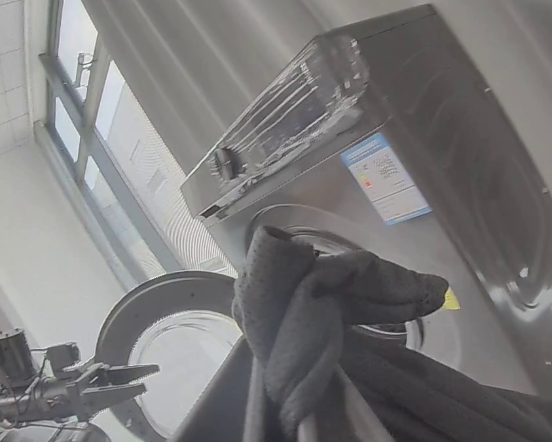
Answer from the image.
The spot at (471, 232) is at a depth of 38.5 centimetres.
Comparing the spot at (122, 247) and the spot at (484, 234), the more distant object is the spot at (122, 247).
Between the spot at (126, 213) and the spot at (2, 160), the one that lies farther from the camera is the spot at (2, 160).
Checking the spot at (473, 288) against the spot at (335, 7), the farther from the camera turns out to be the spot at (335, 7).
From the spot at (122, 247) to the spot at (335, 7) it is 373.6 centimetres.
The Euclidean distance from the spot at (473, 288) to the spot at (126, 213) measures 290.9 centimetres.
